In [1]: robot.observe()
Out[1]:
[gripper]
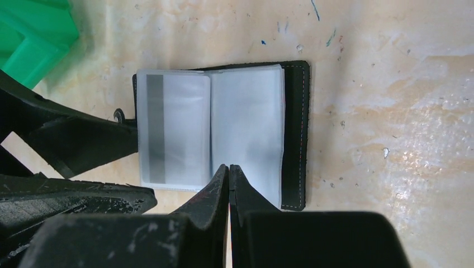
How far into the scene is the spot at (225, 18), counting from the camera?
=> 6.9 inches
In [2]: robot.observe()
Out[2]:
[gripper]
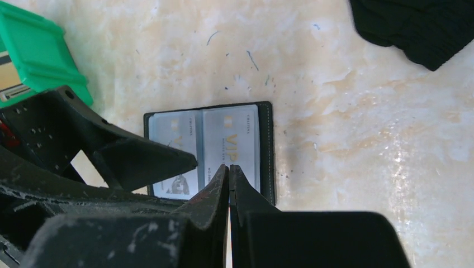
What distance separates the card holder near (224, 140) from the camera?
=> 9.7 inches
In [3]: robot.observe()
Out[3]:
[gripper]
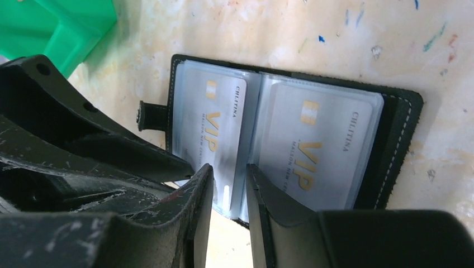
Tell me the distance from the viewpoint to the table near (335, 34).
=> 4.5 inches
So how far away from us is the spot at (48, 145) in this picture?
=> 4.9 inches
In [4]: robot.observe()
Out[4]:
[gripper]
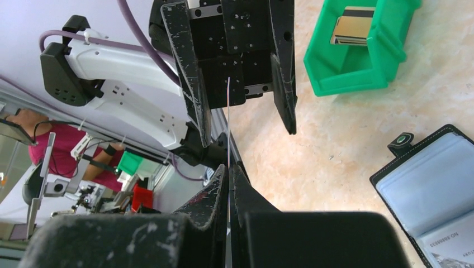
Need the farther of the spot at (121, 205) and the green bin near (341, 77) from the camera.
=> the spot at (121, 205)
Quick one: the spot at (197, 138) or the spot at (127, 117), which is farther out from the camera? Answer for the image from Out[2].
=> the spot at (127, 117)
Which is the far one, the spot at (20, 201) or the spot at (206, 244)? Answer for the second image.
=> the spot at (20, 201)
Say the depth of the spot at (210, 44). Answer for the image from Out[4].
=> 8.8 inches
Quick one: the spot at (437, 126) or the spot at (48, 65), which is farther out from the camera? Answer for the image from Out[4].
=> the spot at (48, 65)
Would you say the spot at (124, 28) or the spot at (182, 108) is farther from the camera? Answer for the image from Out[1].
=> the spot at (124, 28)
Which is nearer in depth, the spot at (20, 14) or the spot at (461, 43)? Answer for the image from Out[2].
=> the spot at (461, 43)
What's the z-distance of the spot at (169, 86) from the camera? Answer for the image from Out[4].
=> 14.7 inches
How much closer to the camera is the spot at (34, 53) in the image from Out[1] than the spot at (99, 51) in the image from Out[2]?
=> 4.1 inches
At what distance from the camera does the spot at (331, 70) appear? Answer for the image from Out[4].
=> 16.1 inches
